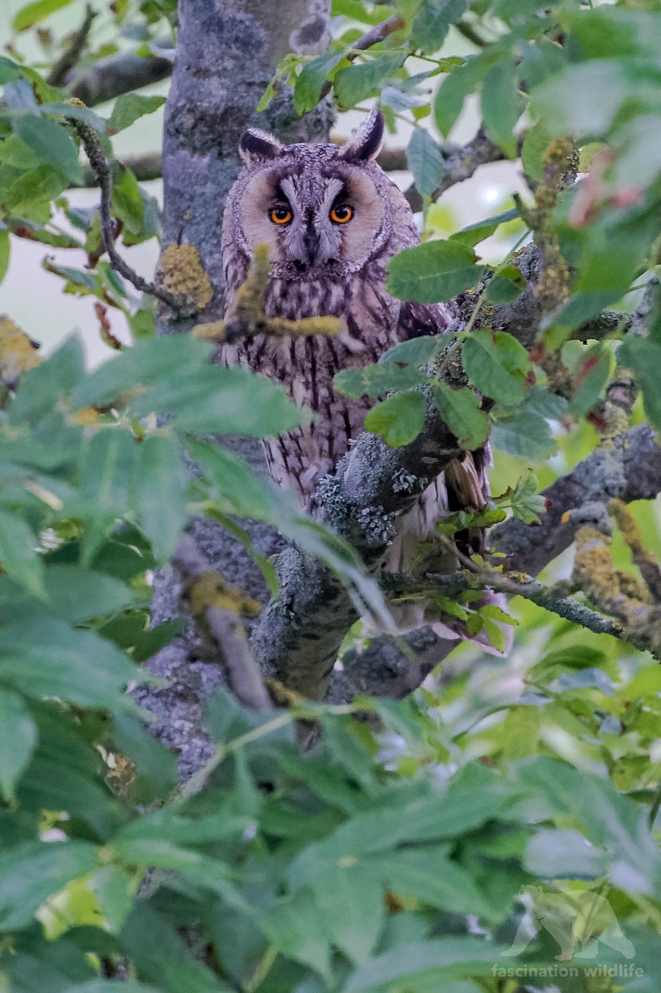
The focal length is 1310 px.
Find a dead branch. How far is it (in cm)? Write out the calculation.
Pixel: (106, 214)
Endpoints: (71, 100), (174, 309)
Apparent span = sqrt((174 - 71)^2 + (309 - 100)^2) = 233 px
True span ≈ 12.2 cm
Distance from the camera = focal length * true span / apparent span = 1310 * 12.2 / 233 = 68.6 cm
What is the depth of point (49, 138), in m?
0.542
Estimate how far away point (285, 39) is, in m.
0.852
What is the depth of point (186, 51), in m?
0.856
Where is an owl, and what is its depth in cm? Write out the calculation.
Pixel: (340, 281)
Endpoints: (269, 134), (443, 634)
Apparent span = sqrt((443 - 269)^2 + (634 - 134)^2) = 529 px
True span ≈ 36.0 cm
Distance from the camera = focal length * true span / apparent span = 1310 * 36.0 / 529 = 89.1 cm
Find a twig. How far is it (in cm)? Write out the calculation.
Pixel: (507, 587)
Endpoints: (384, 575), (620, 625)
Apparent span = sqrt((620 - 384)^2 + (625 - 575)^2) = 241 px
True span ≈ 12.3 cm
Distance from the camera = focal length * true span / apparent span = 1310 * 12.3 / 241 = 66.9 cm
